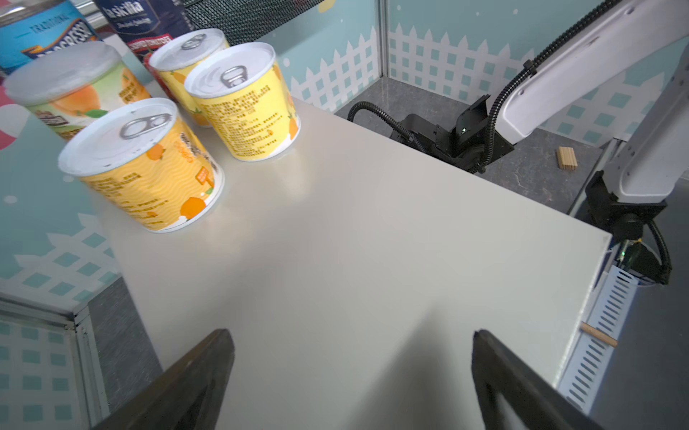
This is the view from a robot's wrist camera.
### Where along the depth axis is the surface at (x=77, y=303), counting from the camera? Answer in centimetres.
60.2 centimetres

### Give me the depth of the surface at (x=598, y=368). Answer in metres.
0.366 metres

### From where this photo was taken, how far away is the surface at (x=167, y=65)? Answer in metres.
0.222 metres

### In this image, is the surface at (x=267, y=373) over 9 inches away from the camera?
no

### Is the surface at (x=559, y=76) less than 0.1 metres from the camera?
no

